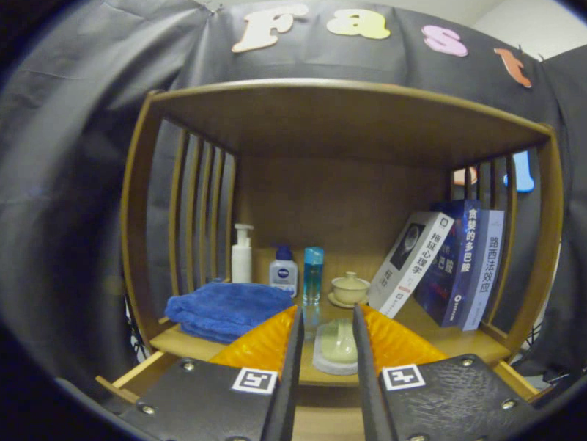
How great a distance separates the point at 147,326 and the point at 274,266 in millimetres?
312

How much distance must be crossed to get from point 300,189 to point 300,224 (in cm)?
9.6

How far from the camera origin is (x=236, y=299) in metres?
0.370

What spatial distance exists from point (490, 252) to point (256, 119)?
1.474 ft

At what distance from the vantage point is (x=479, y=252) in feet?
1.015

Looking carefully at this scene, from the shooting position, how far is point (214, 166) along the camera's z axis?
47.1 centimetres

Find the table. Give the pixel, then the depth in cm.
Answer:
(456, 342), 28.0 cm

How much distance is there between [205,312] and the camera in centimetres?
30.6

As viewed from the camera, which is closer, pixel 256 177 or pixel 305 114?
pixel 305 114

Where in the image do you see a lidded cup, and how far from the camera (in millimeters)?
(350,289), 452 millimeters

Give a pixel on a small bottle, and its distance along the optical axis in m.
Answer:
[283,271], 0.516 m

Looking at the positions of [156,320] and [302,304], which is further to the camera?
[302,304]

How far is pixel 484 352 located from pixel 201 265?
53.6 cm

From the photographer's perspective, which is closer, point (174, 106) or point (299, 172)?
point (174, 106)

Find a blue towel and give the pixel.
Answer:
[225, 308]

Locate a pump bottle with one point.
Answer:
(241,254)

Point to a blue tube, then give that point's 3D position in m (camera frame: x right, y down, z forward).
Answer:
(312, 274), at (0.038, 0.128, 0.489)

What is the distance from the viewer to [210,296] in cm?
36.6

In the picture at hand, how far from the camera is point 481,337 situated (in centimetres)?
26.8

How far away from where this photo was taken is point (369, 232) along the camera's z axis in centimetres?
56.3

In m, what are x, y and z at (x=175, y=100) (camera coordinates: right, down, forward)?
(-0.165, -0.178, 0.253)

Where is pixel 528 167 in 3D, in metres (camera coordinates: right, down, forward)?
(0.814, -0.215, 0.512)

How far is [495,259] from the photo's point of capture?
0.289m
